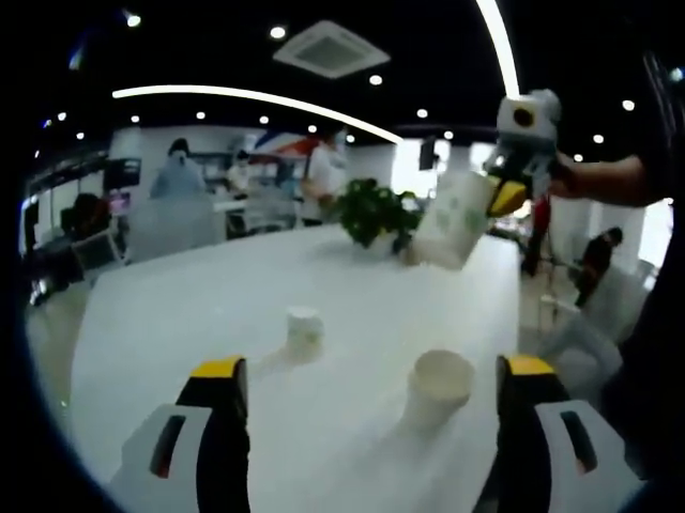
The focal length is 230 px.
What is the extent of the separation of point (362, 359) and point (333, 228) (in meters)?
1.17

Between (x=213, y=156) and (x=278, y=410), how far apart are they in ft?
16.99

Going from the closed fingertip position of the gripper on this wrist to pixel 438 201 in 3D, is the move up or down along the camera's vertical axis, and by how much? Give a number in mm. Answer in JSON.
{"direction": "up", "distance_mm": 106}

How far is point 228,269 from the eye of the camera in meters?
0.67

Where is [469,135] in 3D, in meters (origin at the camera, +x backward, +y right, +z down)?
(-4.273, 2.396, -2.952)

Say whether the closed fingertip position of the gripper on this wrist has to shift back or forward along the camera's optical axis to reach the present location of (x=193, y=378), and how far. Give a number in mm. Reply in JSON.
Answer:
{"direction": "back", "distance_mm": 56}

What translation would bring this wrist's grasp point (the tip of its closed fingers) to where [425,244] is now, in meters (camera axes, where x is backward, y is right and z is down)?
(-0.070, 0.055, -0.067)

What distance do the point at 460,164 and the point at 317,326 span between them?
5.35 meters

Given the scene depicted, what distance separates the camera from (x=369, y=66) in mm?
2007

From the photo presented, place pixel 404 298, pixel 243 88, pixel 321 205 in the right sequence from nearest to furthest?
pixel 404 298
pixel 321 205
pixel 243 88

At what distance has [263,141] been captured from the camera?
4435mm

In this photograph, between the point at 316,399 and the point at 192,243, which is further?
the point at 192,243

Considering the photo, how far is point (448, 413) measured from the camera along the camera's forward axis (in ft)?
0.62

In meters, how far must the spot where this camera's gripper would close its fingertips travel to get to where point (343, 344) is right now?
0.30

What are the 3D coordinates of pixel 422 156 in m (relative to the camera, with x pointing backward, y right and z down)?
(-2.179, 0.600, -1.126)

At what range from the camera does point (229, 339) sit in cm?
36.2

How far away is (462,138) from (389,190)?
491.1 cm

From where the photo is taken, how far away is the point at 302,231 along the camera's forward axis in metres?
1.29

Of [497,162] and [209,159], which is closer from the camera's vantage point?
[497,162]

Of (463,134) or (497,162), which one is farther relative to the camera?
(463,134)

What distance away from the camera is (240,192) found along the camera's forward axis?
13.224 feet

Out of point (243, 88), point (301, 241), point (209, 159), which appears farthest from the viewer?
point (209, 159)

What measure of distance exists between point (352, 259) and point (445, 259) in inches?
27.42

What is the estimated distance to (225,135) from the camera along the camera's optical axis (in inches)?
144.66

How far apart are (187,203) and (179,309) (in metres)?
0.69

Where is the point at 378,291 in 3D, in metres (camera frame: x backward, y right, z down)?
(-0.627, 0.036, 0.078)

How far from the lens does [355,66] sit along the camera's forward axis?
1.94m
